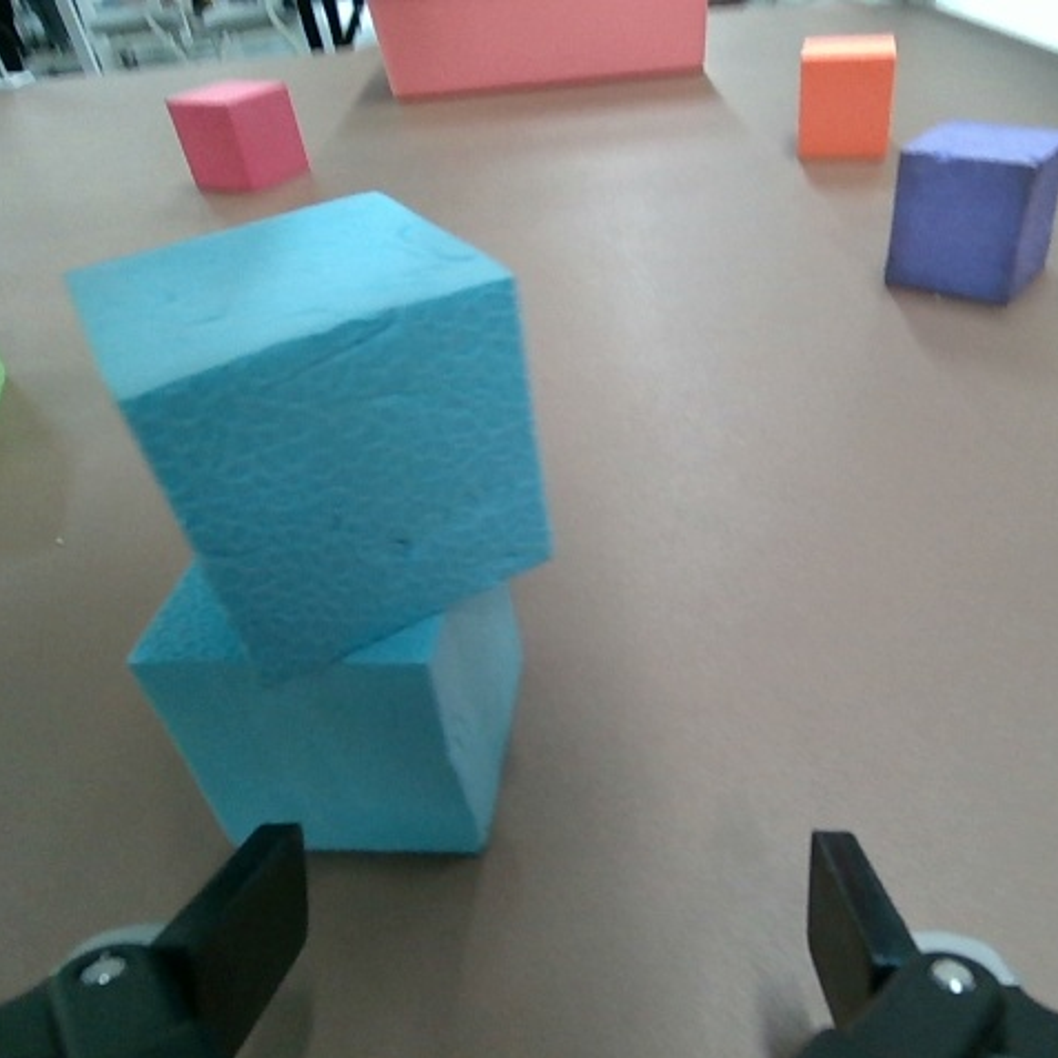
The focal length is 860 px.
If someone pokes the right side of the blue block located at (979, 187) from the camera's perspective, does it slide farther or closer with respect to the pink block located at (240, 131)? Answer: closer
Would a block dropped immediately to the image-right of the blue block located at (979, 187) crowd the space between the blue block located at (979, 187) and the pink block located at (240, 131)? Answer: no
